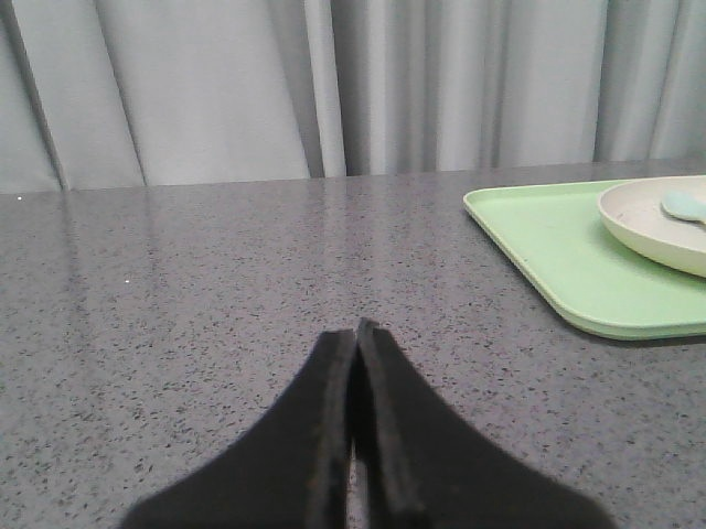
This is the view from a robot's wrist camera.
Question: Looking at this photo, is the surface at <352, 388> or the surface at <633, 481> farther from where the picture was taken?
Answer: surface at <633, 481>

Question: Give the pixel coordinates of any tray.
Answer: <552, 244>

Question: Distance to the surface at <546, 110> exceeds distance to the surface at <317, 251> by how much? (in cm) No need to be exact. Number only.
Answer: 20

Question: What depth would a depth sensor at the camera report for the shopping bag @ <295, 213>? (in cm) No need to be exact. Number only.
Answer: no shopping bag in view

